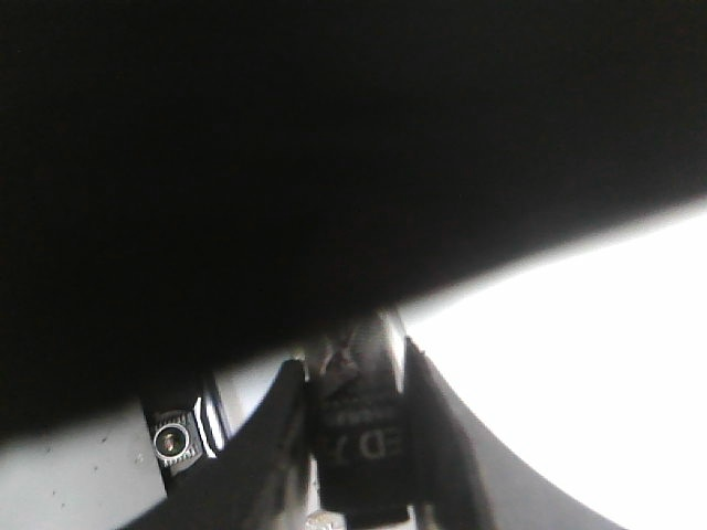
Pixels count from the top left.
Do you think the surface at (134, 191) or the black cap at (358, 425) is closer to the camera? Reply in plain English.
The black cap at (358, 425) is closer to the camera.
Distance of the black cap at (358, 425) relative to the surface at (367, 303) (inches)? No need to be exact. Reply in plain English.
Approximately 5 in.
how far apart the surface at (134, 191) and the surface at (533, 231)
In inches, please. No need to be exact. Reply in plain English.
I get 6 in.
